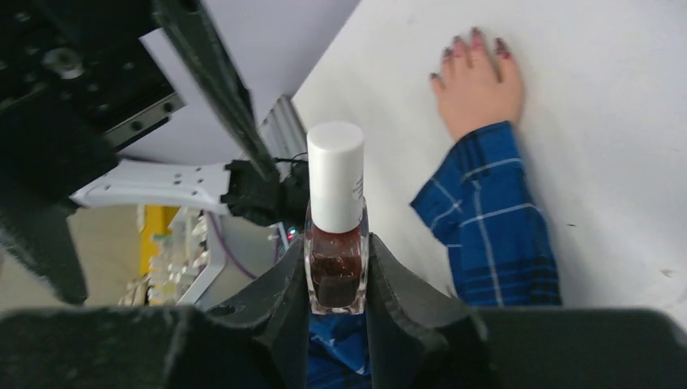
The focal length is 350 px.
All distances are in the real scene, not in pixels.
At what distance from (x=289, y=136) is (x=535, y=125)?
1.517 ft

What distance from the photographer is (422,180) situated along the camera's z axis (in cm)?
42.8

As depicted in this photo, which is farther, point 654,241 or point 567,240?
point 567,240

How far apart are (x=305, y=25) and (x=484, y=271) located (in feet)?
1.860

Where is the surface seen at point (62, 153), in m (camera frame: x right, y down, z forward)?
(-0.142, -0.022, 0.174)

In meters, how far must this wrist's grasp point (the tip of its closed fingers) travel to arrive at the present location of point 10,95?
0.163

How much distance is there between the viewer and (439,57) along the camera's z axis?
1.503 ft

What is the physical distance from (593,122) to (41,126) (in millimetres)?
394

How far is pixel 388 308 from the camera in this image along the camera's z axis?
7.6 cm

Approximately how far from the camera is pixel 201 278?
2.481ft

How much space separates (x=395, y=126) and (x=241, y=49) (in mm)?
374

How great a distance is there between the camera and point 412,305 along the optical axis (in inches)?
2.92

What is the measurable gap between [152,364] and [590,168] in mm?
358

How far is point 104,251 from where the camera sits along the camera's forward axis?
101.27 inches

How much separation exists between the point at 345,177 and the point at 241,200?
42.2cm

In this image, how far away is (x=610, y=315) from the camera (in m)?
0.033

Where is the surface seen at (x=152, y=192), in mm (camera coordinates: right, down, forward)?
(-255, -7, 462)

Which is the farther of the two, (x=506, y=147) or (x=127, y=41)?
(x=506, y=147)

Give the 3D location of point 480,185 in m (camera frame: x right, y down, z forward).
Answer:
(0.123, -0.011, 0.315)

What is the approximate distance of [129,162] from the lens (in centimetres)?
47.4

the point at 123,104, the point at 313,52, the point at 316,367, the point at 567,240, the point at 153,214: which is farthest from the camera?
the point at 153,214

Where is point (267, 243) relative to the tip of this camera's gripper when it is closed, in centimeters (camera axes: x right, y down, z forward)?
(-14.2, 6.9, 50.6)

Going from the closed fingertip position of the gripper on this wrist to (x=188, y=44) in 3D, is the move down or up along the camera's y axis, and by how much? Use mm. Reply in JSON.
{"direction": "up", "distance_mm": 83}

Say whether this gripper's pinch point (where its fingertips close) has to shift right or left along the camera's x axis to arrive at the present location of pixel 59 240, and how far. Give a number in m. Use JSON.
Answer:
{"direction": "left", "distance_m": 0.124}

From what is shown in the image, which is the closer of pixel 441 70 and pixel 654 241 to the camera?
pixel 654 241

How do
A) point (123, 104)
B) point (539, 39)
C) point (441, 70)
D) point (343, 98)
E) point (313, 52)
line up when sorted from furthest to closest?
point (313, 52), point (343, 98), point (441, 70), point (539, 39), point (123, 104)

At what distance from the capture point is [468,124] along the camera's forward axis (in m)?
0.351
